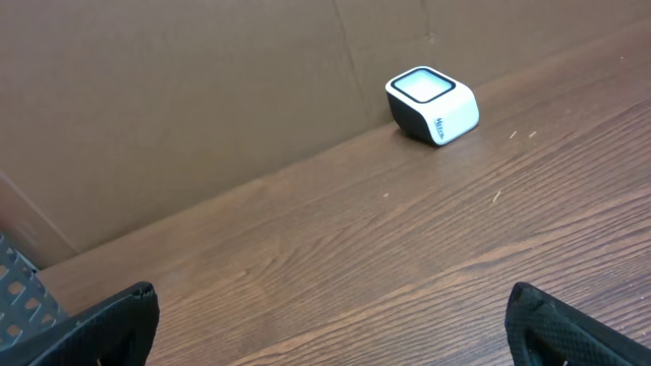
**Question:** How far does the camera sit from the spot at pixel x=164, y=120?
**Answer:** Approx. 58.9 centimetres.

**Question:** How far does the spot at pixel x=111, y=87 lie from the point of view of this shot?
**Answer:** Approx. 55.3 centimetres.

**Question:** How far is the spot at pixel x=385, y=65 from the spot at pixel x=164, y=120?
**Answer:** Approx. 40.8 centimetres.

**Question:** Distance of the spot at pixel x=184, y=50 from the lens?
**Answer:** Approx. 54.0 centimetres.

**Question:** The spot at pixel x=628, y=81 and the spot at pixel x=182, y=346: which one is nearer to the camera?
**Answer:** The spot at pixel x=182, y=346.

**Question:** How far is the spot at pixel x=361, y=35 from me, looking through this camera?
**Answer:** Approx. 56.5 centimetres.

**Question:** Estimate the distance from the camera to the spot at pixel x=385, y=65.
**Answer:** Approx. 59.4 centimetres.

